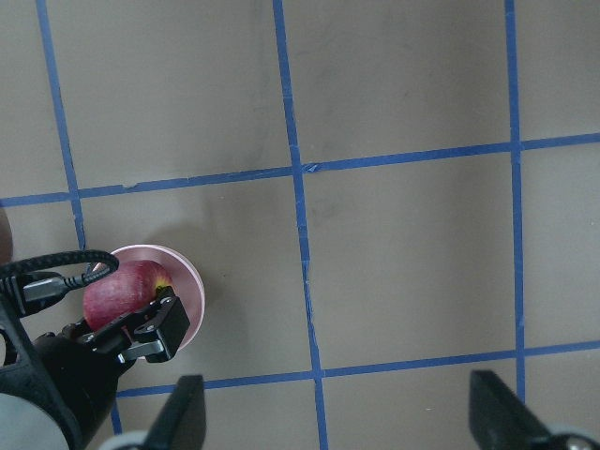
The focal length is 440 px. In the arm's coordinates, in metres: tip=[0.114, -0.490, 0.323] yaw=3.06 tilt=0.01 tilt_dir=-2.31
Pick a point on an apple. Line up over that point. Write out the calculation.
Apple: at (127, 290)
Spot straight below the gripper: (313, 251)
Gap right in the picture ≈ -0.165 m
Gap up in the picture ≈ -0.015 m
Picture right, in the arm's axes = (cos(yaw), sin(yaw)) = (cos(3.06), sin(3.06)) = (-0.997, 0.082)
Picture up, in the arm's axes = (-sin(yaw), cos(yaw)) = (-0.082, -0.997)
Move = gap right × picture right + gap up × picture up = -0.165 × (-0.997, 0.082) + (-0.015) × (-0.082, -0.997) = (0.166, 0.001) m
New position = tip + move = (0.114, -0.490) + (0.166, 0.001) = (0.280, -0.489) m
Distance to move = √(0.166² + 0.001²) = 0.166 m
Already lined up (within 0.02 m)? 0.166 ≥ 0.02, so no
